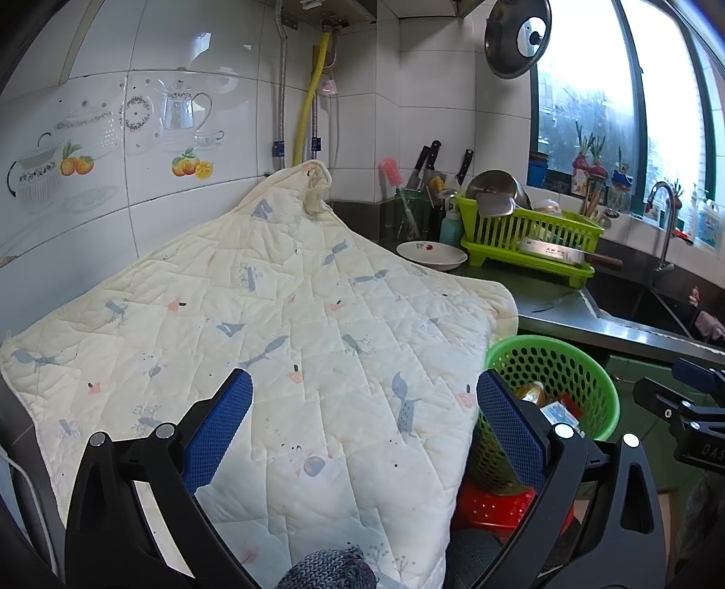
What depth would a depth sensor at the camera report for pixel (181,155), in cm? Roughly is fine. Roughly 39 centimeters
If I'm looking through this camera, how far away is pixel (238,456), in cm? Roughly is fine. Roughly 22 centimeters
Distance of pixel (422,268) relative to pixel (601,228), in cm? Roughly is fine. Roughly 50 centimeters
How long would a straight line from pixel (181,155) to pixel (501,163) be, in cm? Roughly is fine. Roughly 94 centimeters
